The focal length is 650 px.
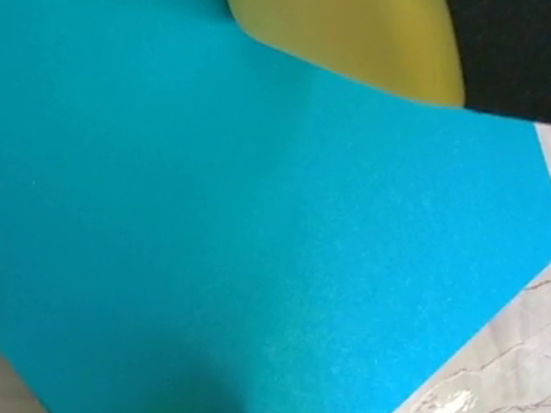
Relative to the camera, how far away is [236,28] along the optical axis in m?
0.087

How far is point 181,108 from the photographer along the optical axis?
84 millimetres

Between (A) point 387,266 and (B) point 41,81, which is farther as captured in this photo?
(A) point 387,266

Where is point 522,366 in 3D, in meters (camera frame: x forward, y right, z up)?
(0.127, 0.048, -0.031)

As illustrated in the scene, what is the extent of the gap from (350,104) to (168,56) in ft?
0.098

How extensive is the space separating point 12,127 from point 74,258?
17 millimetres

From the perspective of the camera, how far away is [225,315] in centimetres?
9.1

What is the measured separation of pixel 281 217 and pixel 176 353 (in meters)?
0.024

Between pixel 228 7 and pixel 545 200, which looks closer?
pixel 228 7

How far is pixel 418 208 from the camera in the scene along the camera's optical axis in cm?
10.8

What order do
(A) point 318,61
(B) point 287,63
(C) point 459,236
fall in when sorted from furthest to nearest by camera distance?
(C) point 459,236 → (B) point 287,63 → (A) point 318,61

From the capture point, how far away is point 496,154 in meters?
0.116

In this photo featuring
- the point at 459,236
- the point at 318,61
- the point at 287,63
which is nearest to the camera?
the point at 318,61

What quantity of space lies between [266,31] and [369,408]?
64 millimetres

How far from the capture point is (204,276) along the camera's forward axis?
88 mm

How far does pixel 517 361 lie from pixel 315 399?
48 mm

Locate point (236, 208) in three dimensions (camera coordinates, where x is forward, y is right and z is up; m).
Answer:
(0.090, -0.005, 0.000)

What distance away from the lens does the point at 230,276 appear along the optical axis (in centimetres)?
9.1

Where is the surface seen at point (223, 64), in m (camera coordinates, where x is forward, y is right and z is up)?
(0.087, -0.007, 0.019)

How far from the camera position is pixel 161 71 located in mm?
82

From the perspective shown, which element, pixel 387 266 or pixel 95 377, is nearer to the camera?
pixel 95 377

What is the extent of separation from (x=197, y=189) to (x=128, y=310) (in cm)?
1.8

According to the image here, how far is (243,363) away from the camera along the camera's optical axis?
9.3cm
